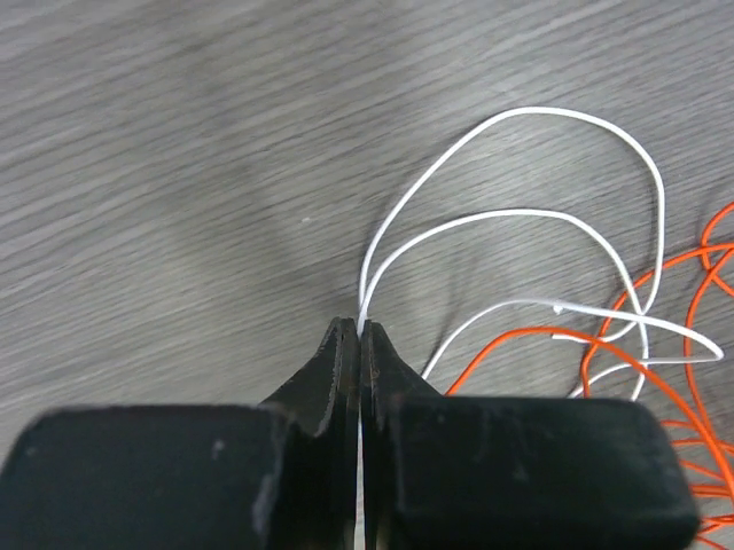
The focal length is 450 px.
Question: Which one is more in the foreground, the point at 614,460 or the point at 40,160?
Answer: the point at 614,460

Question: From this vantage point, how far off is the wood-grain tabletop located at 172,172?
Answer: 13.9 cm

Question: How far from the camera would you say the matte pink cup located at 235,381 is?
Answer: matte pink cup not visible

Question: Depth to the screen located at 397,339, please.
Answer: not in frame

